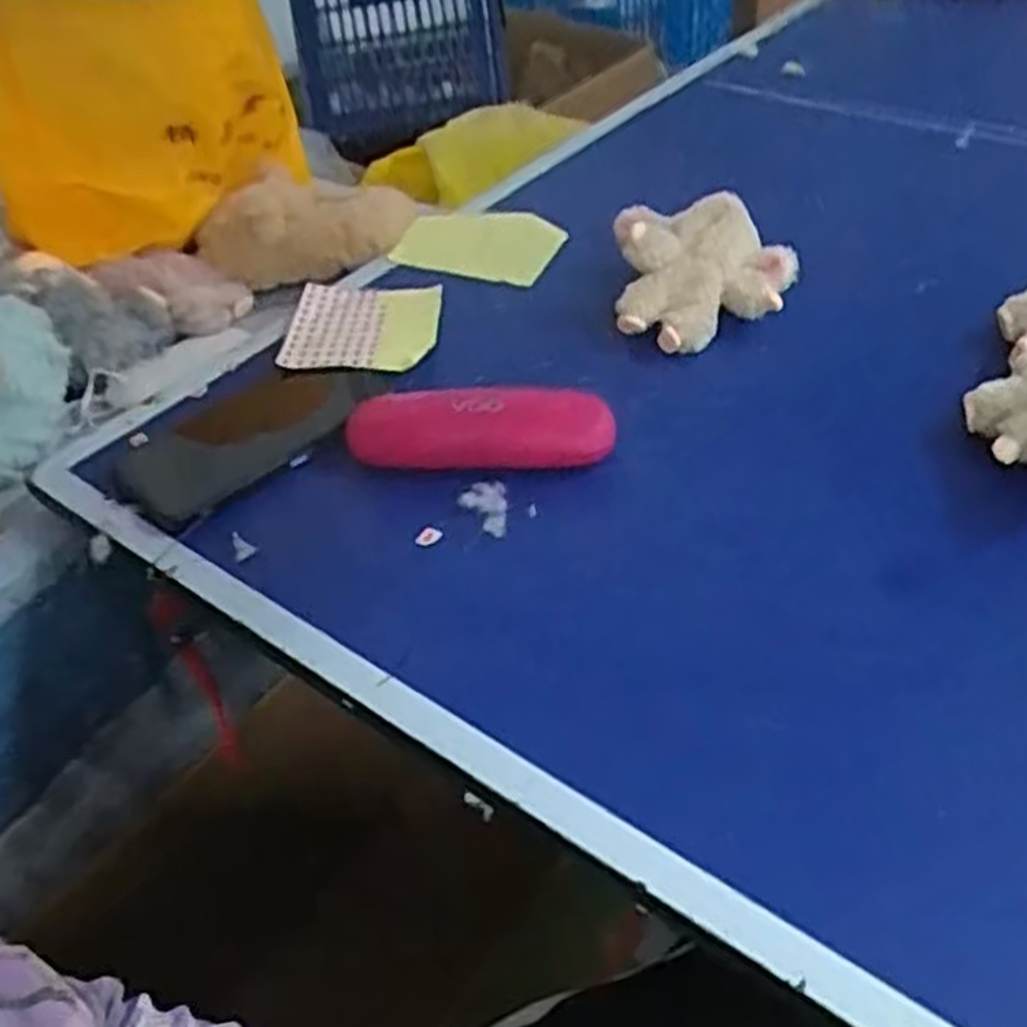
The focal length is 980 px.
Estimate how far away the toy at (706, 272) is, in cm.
65.8
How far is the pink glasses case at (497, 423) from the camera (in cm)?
57.4
